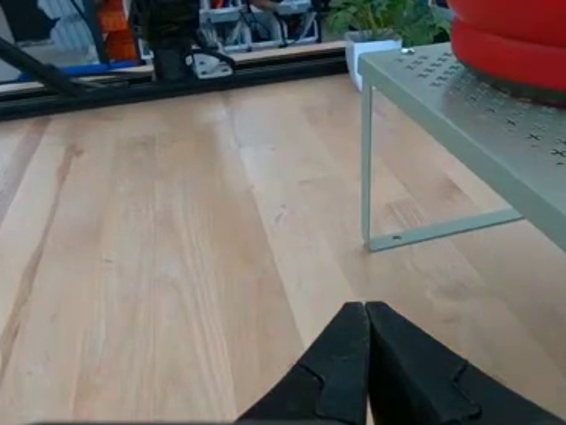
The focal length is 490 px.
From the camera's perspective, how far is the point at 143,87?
73.3 centimetres

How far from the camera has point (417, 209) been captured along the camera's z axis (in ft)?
1.426

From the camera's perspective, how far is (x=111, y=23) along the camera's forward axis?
2620mm

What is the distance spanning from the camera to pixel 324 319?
0.330 m

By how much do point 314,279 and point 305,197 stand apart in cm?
12.0

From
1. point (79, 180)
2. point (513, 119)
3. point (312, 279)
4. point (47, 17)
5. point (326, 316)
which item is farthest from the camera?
point (47, 17)

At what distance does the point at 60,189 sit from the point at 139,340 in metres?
0.261

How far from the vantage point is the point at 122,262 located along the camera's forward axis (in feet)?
1.336

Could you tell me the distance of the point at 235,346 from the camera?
0.318 m

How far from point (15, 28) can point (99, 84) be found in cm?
412.9

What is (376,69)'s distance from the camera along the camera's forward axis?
29.0 centimetres

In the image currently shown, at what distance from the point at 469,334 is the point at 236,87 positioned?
0.555 metres

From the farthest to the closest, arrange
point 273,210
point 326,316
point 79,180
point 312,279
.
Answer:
point 79,180, point 273,210, point 312,279, point 326,316

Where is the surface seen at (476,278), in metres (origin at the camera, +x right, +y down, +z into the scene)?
(0.142, 0.048, 0.351)

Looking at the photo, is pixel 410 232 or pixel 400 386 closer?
pixel 400 386

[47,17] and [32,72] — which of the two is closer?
[32,72]

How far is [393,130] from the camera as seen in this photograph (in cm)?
58.2

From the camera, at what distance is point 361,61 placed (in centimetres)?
30.9

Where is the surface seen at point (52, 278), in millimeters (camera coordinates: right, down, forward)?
(-182, 52, 398)

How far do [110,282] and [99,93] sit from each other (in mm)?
423

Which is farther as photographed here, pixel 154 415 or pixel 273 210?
pixel 273 210

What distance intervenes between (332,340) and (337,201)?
1.241ft

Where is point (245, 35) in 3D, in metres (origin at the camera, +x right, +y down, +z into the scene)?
(-0.170, -0.826, 2.374)
